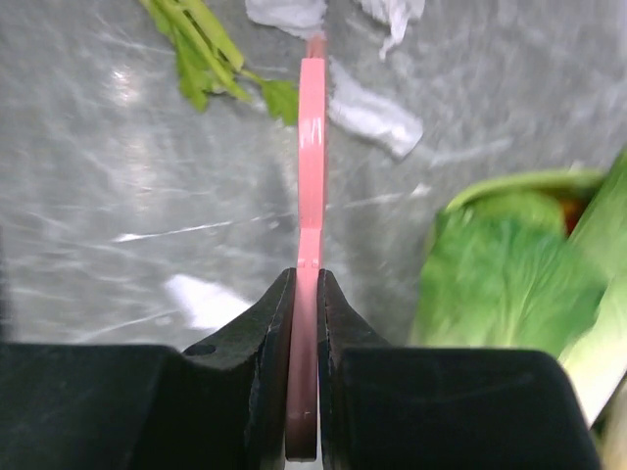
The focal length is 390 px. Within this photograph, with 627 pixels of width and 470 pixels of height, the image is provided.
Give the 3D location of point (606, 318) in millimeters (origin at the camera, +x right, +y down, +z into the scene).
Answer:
(217, 65, 289)

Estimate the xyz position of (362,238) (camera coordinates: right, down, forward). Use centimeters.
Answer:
(4.4, 0.6, 40.7)

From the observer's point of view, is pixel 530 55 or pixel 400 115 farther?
pixel 530 55

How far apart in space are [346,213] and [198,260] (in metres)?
0.157

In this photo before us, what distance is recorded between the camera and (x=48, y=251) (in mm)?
358

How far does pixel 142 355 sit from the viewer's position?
0.114 feet

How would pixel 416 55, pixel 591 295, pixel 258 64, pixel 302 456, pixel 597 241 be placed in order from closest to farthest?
pixel 302 456
pixel 591 295
pixel 597 241
pixel 258 64
pixel 416 55

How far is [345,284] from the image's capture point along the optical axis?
40.4 centimetres

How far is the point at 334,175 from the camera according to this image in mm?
402

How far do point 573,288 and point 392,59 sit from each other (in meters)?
0.289

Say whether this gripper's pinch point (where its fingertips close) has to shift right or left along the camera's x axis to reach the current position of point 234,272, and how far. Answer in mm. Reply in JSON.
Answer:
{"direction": "left", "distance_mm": 81}

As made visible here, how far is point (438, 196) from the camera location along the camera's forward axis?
421mm

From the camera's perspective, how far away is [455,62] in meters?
0.425

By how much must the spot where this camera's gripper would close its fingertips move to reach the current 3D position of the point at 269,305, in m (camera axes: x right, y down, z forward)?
(-0.009, 0.001, -0.043)

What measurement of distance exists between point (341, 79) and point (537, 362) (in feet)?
1.328

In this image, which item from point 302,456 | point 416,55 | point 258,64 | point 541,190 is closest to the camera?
point 302,456

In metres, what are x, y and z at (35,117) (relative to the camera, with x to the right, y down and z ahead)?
(-0.267, -0.109, 0.357)

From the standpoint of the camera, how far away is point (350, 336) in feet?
0.280

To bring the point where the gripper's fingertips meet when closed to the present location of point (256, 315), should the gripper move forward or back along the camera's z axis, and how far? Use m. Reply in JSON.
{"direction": "back", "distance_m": 0.051}

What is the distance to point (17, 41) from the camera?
355 mm

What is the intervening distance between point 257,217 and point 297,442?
0.302 m

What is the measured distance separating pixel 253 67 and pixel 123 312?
274 millimetres

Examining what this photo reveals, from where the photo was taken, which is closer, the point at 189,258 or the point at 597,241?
the point at 597,241

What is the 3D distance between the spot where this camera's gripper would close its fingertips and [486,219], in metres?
0.180

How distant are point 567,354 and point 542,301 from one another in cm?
6.4

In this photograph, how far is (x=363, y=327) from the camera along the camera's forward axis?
3.63 inches

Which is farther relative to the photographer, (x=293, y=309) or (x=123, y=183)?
(x=123, y=183)
